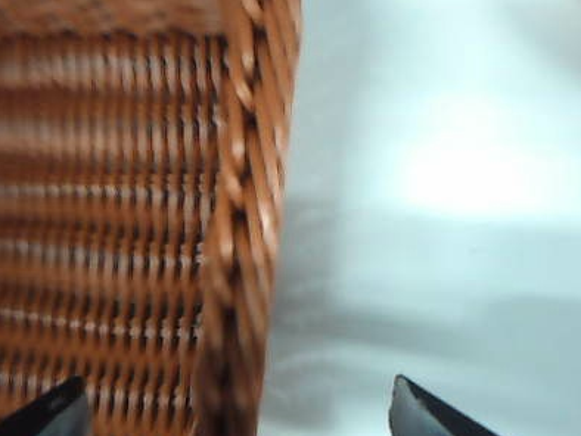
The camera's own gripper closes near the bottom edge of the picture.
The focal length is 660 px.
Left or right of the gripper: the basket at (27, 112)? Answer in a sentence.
From the hand's current position, the basket at (27, 112) is to the left.
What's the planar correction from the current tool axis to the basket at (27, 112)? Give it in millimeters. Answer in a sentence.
The sideways and vertical offset from the gripper's axis to the basket at (27, 112) is 74 millimeters left and 39 millimeters up.
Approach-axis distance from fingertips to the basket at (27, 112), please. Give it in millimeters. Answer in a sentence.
Ignoring sideways offset, the basket at (27, 112) is ahead of the fingertips along the gripper's pointing direction by 129 millimeters.
